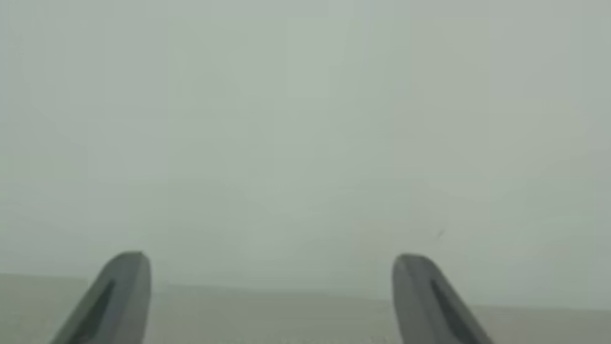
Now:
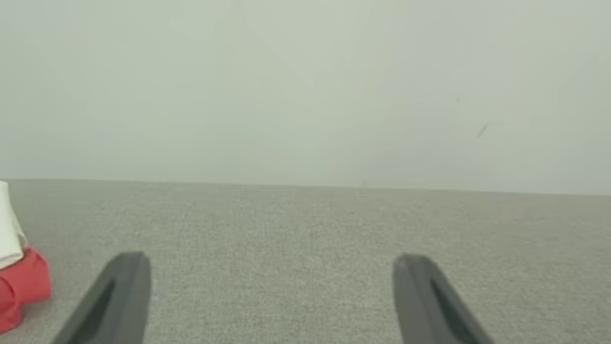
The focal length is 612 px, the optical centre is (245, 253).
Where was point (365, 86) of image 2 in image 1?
[332, 187]
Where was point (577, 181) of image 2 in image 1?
[538, 286]
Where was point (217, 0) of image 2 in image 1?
[187, 97]
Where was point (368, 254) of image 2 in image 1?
out of view
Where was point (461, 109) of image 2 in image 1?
[426, 213]
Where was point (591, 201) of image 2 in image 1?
[556, 325]
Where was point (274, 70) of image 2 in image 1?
[241, 168]
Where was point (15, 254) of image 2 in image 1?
out of view
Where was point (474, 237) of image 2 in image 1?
out of view
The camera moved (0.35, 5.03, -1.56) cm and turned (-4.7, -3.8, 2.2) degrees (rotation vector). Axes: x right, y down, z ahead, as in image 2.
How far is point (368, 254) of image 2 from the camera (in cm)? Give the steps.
In image 1: out of view, so can't triangulate
Depth by eye: about 38.2 cm
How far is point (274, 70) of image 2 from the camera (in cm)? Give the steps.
In image 1: (241, 168)
Lens distortion: small
Corrected for the turn = (241, 168) rotated by (4.7, 3.8, -2.2) degrees = (278, 115)
Shift in y = 115 - 70 = 45 px
Pixels from centre = 115 - 253 = -138 px
Depth = (focal length * move down - pixels from centre * move ahead) / shift = (612 * 5.03 - (-138) * (-1.56)) / 45 = (3078.36 - 215.28) / 45 = 2863.08 / 45 = 63.6 cm
